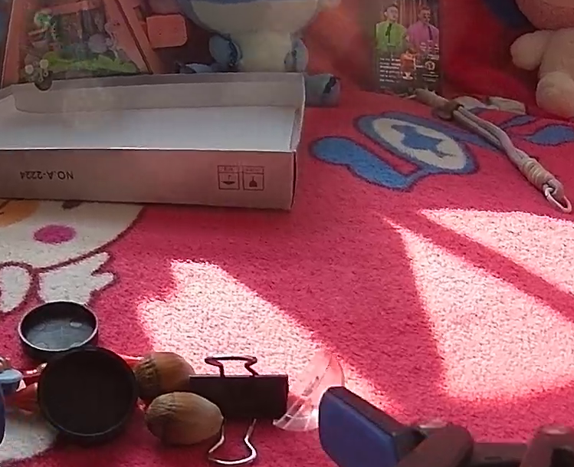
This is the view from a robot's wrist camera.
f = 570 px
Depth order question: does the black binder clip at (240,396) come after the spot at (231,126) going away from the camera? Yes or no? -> no
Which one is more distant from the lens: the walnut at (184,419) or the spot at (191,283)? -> spot at (191,283)
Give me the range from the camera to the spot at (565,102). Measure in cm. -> 51.3
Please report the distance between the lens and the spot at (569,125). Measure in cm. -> 48.9
